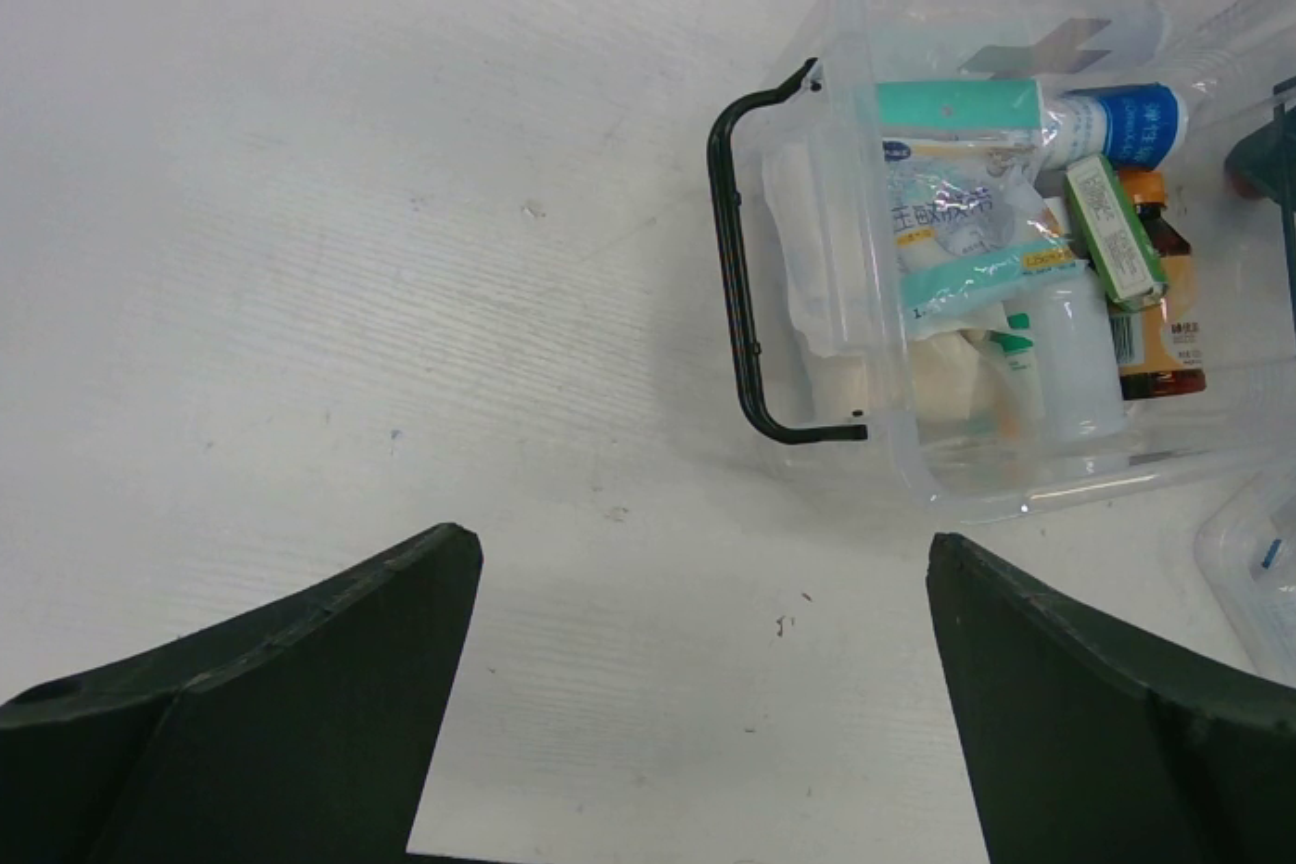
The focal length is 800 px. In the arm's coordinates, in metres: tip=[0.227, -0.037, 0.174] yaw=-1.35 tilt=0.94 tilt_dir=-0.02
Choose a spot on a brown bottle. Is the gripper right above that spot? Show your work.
Brown bottle: at (1159, 356)
Spot straight below the gripper: (583, 505)
Offset right in the image ≈ 0.236 m
Offset up in the image ≈ 0.063 m
Image right, in the arm's axes = (cos(yaw), sin(yaw)) = (cos(-1.35), sin(-1.35)) = (0.219, -0.976)
Image up, in the arm's axes = (-sin(yaw), cos(yaw)) = (0.976, 0.219)
Move = offset right × image right + offset up × image up = 0.236 × (0.219, -0.976) + 0.063 × (0.976, 0.219) = (0.113, -0.217) m
Target = tip + move = (0.227, -0.037) + (0.113, -0.217) = (0.340, -0.254) m
Distance to move = √(0.113² + (-0.217)²) = 0.245 m
Lined up (within 0.02 m)? 0.245 ≥ 0.02, so no
